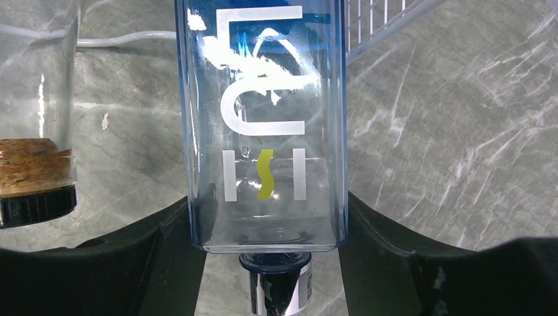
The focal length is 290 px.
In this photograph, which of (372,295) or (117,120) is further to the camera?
(117,120)

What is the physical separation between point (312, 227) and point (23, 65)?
17.0cm

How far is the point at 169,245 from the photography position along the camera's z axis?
9.1cm

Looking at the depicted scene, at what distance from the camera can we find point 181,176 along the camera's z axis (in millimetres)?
166

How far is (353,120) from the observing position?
18.2 cm

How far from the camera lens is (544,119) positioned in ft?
0.681

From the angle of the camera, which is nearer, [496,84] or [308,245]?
[308,245]

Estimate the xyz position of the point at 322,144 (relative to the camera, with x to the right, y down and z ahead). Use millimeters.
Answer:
(14, -4, 102)

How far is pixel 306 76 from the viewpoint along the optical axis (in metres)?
0.099

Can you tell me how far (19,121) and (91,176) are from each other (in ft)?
0.146

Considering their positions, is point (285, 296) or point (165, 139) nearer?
point (285, 296)

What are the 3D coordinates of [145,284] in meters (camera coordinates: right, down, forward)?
(-0.037, 0.034, 0.076)

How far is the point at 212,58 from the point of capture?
0.098 metres

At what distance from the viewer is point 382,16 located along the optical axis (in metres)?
0.180

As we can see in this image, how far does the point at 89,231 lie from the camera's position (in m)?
0.159

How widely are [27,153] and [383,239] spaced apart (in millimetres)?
118

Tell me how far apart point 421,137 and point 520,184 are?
0.297ft
